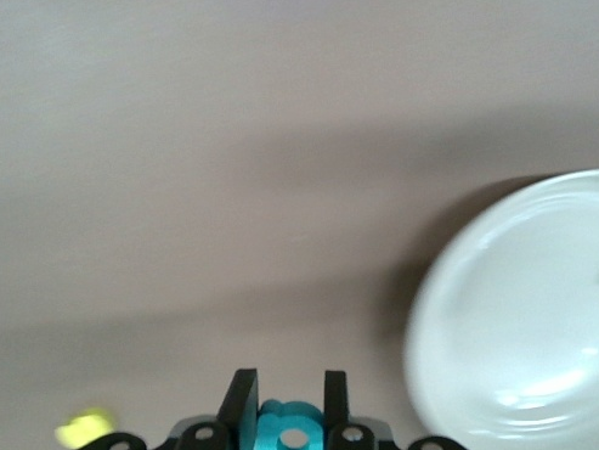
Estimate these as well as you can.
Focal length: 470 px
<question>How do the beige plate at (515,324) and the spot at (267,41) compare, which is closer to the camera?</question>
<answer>The spot at (267,41)</answer>
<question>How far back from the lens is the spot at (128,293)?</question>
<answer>10.5 inches</answer>
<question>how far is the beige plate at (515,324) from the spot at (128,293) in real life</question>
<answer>9.2 inches</answer>
